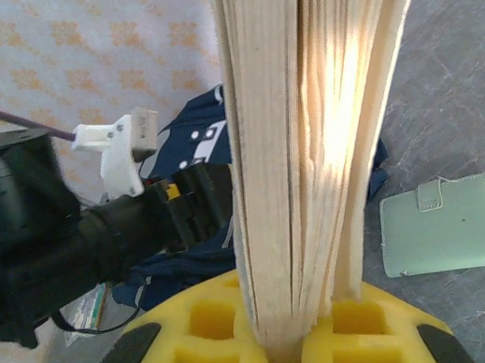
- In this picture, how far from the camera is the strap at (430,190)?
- Estimated at 33.9 centimetres.
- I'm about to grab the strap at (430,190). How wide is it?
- Approximately 2.1 centimetres.
